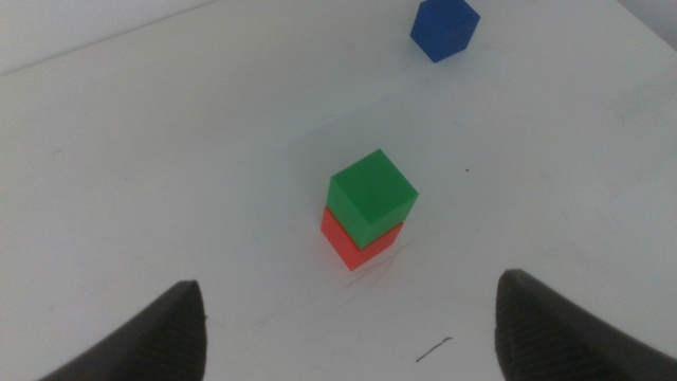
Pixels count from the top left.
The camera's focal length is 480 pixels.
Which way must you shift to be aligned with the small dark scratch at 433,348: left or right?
Hmm, right.
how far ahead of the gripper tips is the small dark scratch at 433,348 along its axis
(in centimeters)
Still 23.0 cm.
